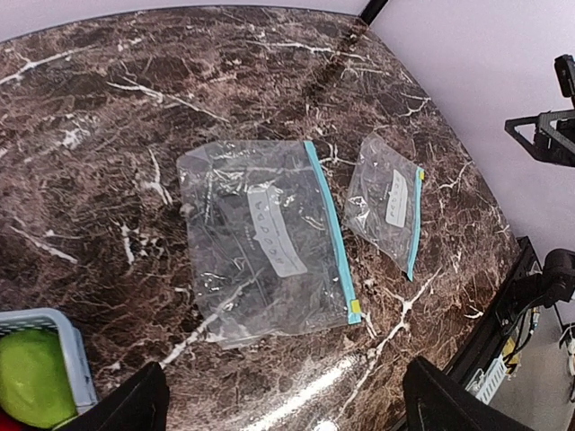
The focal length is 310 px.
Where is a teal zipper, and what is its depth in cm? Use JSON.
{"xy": [354, 318], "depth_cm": 32.6}
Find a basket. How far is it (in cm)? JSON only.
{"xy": [39, 318], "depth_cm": 14.9}
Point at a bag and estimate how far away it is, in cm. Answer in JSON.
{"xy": [268, 251], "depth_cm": 32.1}
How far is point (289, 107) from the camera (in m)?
0.422
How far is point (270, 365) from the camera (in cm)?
27.3
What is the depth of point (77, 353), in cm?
15.1
